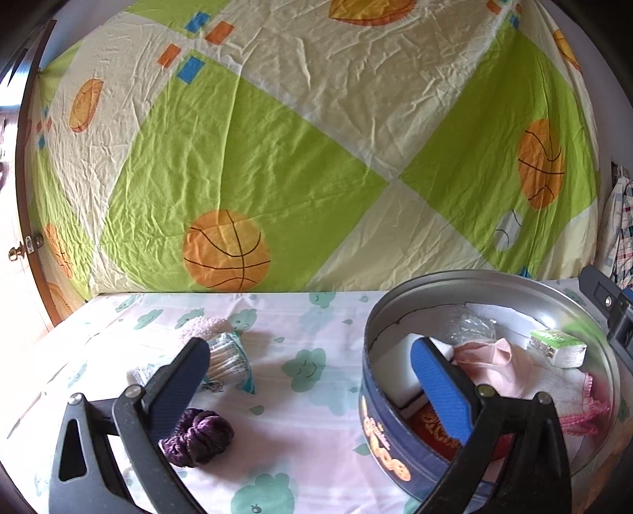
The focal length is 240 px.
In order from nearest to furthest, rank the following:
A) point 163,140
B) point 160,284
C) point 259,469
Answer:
point 259,469 → point 163,140 → point 160,284

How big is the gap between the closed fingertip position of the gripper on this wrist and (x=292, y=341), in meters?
0.163

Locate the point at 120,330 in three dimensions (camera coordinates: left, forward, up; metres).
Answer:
(0.327, 0.317, -0.104)

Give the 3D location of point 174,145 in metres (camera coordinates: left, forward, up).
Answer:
(0.195, 0.277, 0.181)

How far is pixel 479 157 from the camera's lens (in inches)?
10.42

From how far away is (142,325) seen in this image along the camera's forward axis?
333 mm

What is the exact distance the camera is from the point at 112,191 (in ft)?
1.026

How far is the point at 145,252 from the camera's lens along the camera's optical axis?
362 millimetres

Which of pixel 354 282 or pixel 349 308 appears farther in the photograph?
pixel 354 282

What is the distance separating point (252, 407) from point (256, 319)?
0.156m

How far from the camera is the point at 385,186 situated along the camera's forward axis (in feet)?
0.961

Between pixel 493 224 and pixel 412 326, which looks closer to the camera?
pixel 412 326

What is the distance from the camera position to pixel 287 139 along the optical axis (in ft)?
0.879

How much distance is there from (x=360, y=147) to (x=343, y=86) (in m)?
0.085

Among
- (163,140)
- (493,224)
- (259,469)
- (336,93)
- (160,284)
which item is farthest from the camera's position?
(160,284)

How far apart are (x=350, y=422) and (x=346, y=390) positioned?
37 mm

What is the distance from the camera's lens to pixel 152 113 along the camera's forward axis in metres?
0.255

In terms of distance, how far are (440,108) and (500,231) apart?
21.5cm

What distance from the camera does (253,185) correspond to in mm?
297

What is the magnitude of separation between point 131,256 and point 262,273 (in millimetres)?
265

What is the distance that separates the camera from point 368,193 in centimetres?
29.9

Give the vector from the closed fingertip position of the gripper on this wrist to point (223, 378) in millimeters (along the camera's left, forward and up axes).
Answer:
(78, 66, -64)

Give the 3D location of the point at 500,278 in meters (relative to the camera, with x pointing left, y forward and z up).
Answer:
(-0.245, 0.239, -0.010)

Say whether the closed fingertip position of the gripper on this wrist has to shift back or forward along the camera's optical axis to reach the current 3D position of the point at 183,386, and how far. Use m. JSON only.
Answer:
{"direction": "back", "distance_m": 0.051}

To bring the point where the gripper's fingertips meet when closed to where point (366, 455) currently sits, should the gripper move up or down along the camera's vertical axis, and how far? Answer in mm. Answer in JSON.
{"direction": "down", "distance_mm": 104}

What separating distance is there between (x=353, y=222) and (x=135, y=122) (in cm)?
38.9

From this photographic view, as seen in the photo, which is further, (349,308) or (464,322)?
(349,308)
